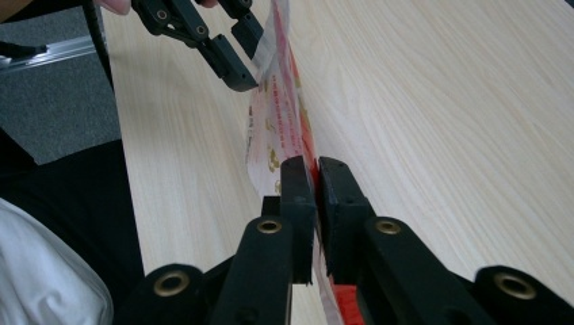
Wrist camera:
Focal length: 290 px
Q: Depth reading at point (436, 27)? Tell me briefly.
A: Point (436, 27) sits about 37.6 centimeters away.
Q: Compared to point (358, 230), how much farther from the lens is point (381, 37)? Tell me briefly.
A: Approximately 29.1 centimeters.
Q: Please tell me the depth of point (413, 61) as seen from the camera. Tell me briefly.
A: Somewhere near 35.5 centimeters.
Q: What's the distance to point (58, 251) from the camera position? Tell me briefly.
A: Its depth is about 30.8 centimeters.
Q: Distance of point (488, 30) from the lens? Tell me briefly.
A: Approximately 37.5 centimeters.
Q: i need the depth for point (224, 98)
Tell me briefly.
A: About 33.2 centimeters.
